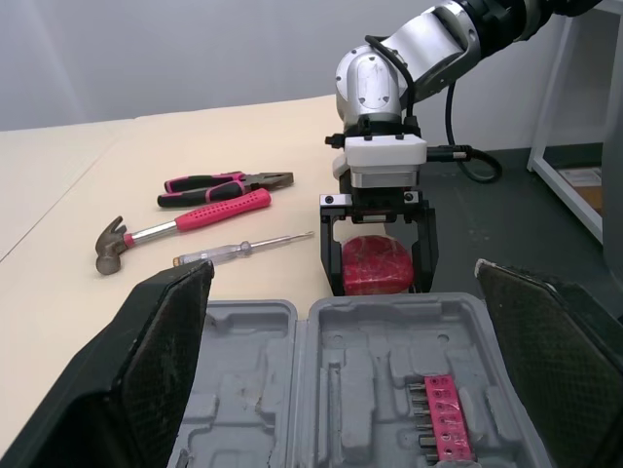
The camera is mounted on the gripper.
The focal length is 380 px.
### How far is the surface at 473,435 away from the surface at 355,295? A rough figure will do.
12 centimeters

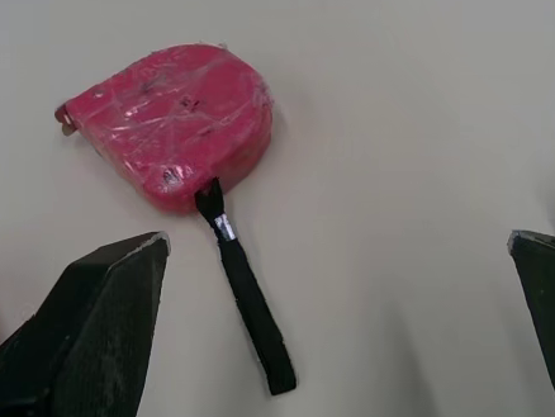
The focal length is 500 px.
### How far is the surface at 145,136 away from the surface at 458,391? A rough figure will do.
12 centimeters

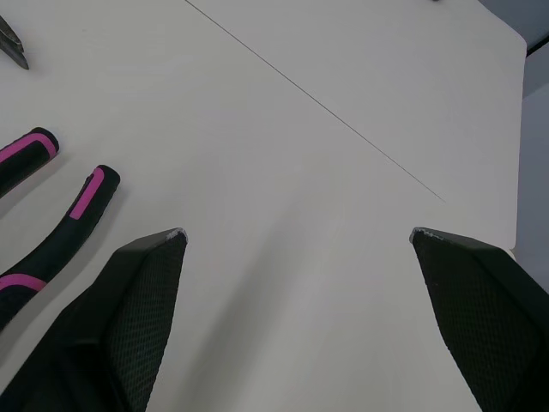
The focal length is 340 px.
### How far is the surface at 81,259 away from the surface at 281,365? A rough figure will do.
11 centimeters

